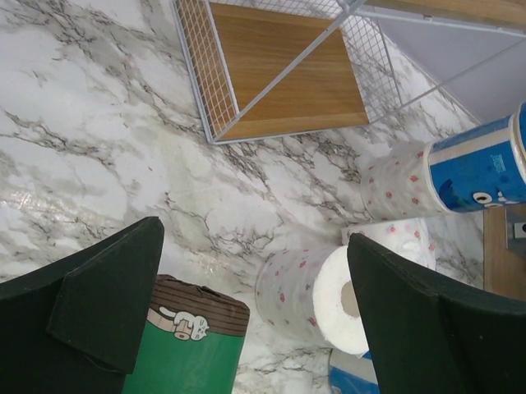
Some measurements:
Prompt: Tell me if the fingertips are on the left or right side of the green roll @ (193, 345) as seen in the image.
Response: right

Prompt: Using the wrist camera's axes, express the position of the green roll @ (193, 345) relative to the speckled roll @ (316, 295) as left/right, up/down and forward/back distances. (Unit: mm)
Response: 104 left, 22 down and 57 back

